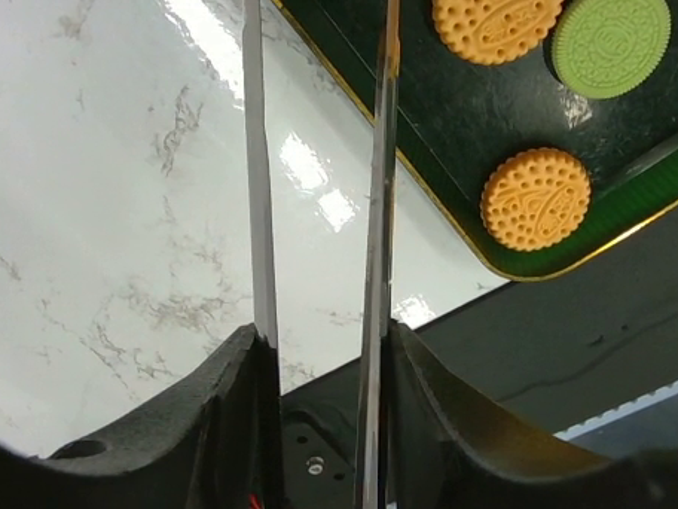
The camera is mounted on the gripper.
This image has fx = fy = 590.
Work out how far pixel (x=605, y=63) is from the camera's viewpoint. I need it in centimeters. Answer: Roughly 23.0cm
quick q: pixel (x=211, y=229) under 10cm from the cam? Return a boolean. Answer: False
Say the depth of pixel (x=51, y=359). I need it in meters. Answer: Roughly 0.308m
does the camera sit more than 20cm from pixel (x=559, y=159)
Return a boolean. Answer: True
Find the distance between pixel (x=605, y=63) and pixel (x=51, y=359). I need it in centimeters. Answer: Roughly 30.1cm
